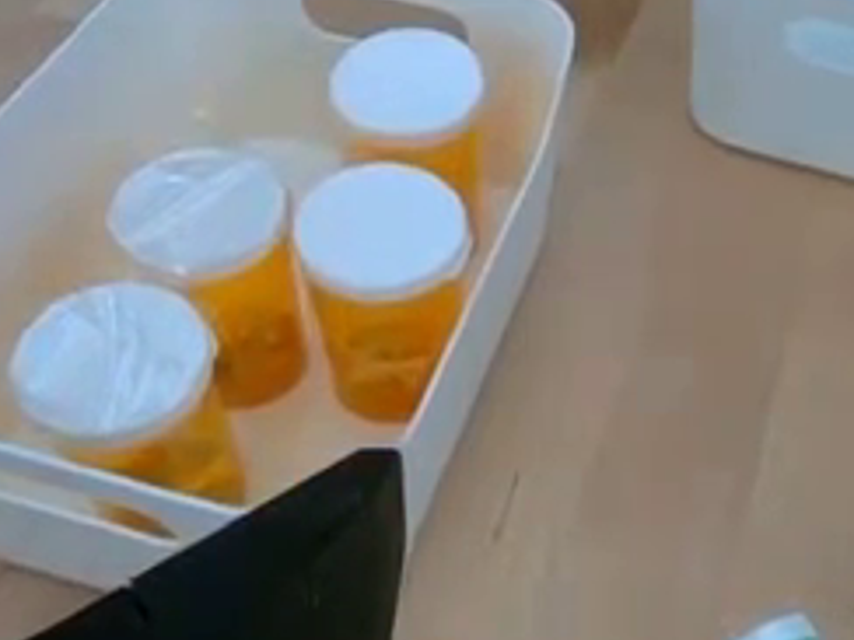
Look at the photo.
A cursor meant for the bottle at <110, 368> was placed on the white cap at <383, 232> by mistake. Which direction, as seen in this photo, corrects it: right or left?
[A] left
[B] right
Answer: A
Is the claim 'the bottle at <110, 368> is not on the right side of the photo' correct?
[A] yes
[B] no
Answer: A
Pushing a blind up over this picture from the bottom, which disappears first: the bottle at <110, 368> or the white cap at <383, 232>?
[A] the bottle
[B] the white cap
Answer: A
